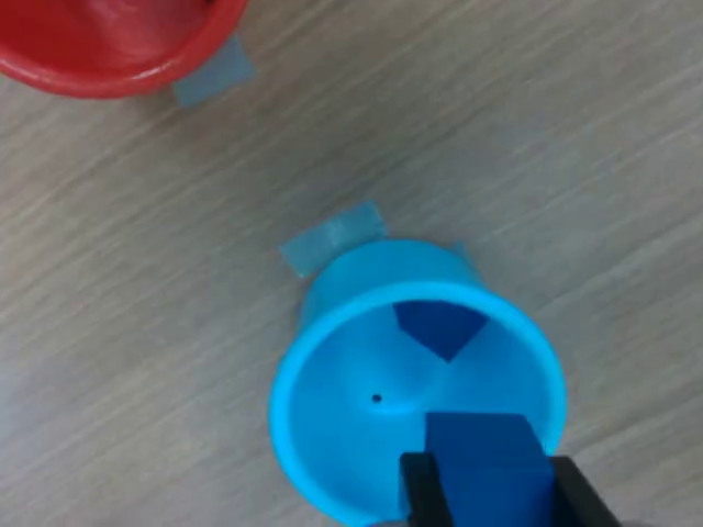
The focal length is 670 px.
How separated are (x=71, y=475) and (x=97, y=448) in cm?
2.0

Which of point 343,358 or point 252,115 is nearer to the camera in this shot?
point 252,115

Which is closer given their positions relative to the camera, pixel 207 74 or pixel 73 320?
pixel 207 74

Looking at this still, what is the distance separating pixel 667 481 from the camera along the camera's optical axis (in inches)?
13.10

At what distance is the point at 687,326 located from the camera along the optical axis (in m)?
0.304

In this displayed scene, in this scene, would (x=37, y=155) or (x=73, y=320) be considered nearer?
(x=37, y=155)

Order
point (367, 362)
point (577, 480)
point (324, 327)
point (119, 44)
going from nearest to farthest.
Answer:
point (577, 480)
point (324, 327)
point (119, 44)
point (367, 362)

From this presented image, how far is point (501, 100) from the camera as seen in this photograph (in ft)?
0.870

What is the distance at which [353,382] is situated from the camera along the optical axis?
297mm

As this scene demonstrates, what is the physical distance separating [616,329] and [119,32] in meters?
0.239

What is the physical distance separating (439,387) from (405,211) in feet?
0.267

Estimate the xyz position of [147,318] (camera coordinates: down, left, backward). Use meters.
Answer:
(0.023, 0.087, -0.289)

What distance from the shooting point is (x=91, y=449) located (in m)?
0.310

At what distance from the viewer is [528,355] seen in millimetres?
226

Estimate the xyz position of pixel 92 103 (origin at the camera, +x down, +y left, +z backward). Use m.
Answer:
(-0.062, 0.098, -0.258)

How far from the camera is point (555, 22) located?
10.09 inches

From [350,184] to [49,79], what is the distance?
4.82 inches

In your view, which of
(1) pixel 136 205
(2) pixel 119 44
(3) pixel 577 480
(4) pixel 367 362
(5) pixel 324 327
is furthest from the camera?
(4) pixel 367 362

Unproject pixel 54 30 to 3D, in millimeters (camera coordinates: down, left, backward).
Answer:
(-76, 96, -220)

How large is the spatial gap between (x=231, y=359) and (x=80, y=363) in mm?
65

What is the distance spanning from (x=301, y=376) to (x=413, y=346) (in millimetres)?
65

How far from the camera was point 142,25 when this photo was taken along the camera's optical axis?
0.244 m

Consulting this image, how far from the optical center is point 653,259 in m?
0.292
